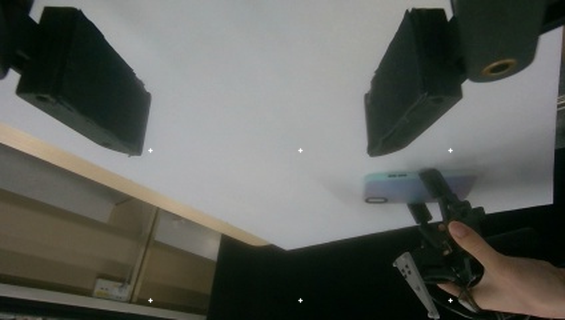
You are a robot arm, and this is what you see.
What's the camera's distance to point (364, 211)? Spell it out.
forty-nine centimetres
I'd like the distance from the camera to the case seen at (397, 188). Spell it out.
forty-two centimetres
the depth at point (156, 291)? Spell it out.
one hundred sixty-two centimetres
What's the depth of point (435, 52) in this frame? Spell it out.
six centimetres
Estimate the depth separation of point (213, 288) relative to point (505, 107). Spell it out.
one hundred twelve centimetres
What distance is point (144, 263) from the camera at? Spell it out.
one hundred sixty-one centimetres
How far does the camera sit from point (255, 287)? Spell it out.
one hundred fifty-three centimetres
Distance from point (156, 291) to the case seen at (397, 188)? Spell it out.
one hundred sixty-four centimetres
